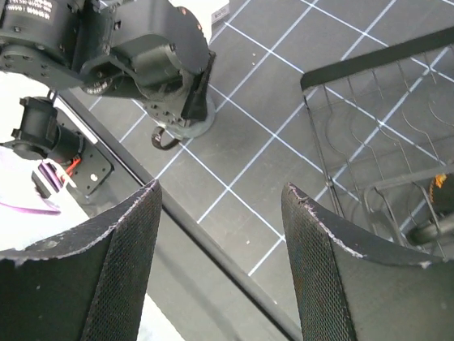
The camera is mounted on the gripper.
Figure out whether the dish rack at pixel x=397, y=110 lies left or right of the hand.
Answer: Right
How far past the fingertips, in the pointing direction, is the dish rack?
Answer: 250 mm
